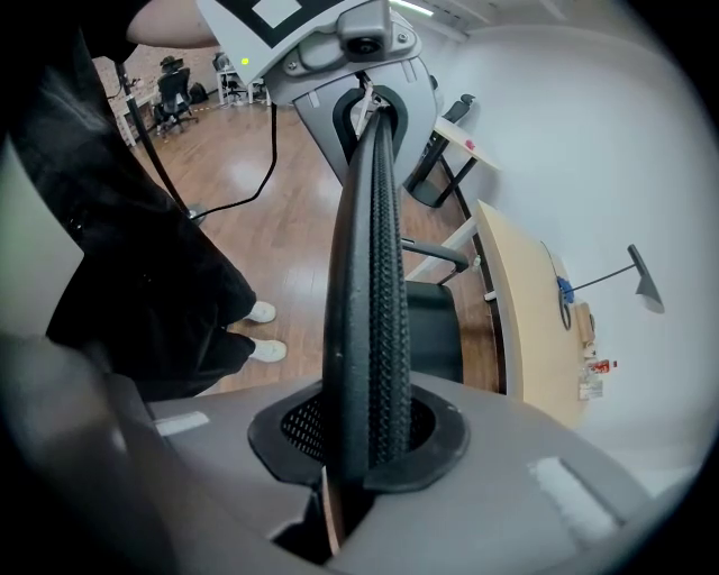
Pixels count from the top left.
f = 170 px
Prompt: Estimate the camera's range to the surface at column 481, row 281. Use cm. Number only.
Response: 157.1

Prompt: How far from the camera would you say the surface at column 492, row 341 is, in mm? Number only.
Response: 1330

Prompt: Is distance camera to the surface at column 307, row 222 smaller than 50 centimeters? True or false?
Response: False.

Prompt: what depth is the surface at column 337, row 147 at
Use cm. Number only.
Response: 9.8

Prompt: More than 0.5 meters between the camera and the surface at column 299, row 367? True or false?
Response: True.

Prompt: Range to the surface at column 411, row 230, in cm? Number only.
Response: 150.7

